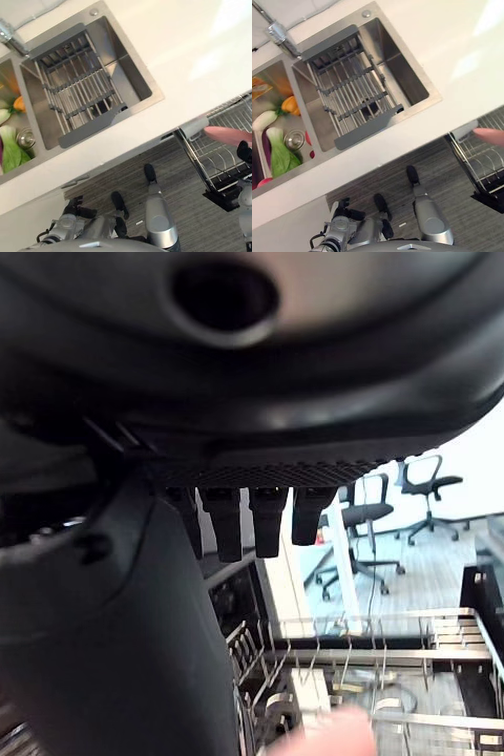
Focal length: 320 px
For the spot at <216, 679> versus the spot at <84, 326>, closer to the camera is the spot at <84, 326>.
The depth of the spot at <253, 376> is 5.1 centimetres.
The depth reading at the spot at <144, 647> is 6.0 centimetres.
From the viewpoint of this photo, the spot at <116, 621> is 5.6 centimetres away.
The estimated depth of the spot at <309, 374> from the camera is 5.1 centimetres.
